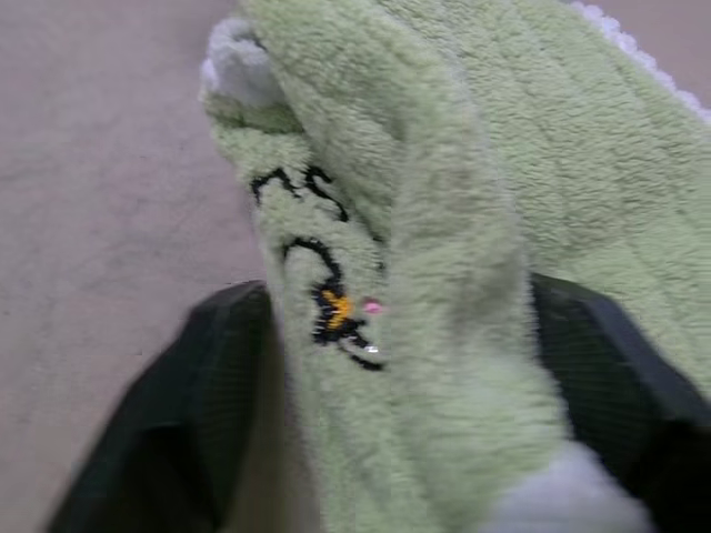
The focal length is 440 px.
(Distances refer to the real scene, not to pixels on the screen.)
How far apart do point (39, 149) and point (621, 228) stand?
0.156m

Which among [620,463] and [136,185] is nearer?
[620,463]

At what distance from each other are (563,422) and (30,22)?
0.641ft

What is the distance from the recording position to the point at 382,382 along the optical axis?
2.91 inches

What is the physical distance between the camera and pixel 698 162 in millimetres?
98

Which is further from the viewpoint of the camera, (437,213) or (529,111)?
(529,111)

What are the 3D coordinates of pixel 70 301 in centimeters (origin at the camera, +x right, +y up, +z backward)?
(-6.8, -0.9, -10.5)

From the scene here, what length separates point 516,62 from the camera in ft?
0.335

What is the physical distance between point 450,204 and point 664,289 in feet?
0.196

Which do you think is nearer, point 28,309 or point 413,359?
point 413,359

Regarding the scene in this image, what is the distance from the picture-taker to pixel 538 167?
95 millimetres

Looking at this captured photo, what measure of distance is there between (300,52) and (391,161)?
0.025 m

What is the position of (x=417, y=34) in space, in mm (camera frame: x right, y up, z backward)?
(12, 43, -81)

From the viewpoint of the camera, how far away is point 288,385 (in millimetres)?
93

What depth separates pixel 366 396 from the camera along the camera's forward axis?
74 mm

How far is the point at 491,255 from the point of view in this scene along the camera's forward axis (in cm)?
6.9

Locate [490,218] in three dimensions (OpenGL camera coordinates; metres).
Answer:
(0.023, 0.008, -0.070)

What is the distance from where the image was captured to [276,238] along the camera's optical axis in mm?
91

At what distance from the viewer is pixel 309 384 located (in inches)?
3.18

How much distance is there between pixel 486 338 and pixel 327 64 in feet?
0.174

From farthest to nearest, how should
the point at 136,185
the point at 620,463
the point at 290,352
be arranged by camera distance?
1. the point at 136,185
2. the point at 290,352
3. the point at 620,463

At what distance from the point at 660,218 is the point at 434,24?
66 mm

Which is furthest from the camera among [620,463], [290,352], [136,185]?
[136,185]
